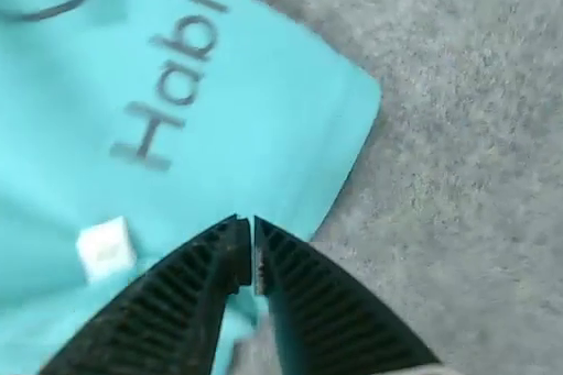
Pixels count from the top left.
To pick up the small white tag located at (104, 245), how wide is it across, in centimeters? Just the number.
1.6
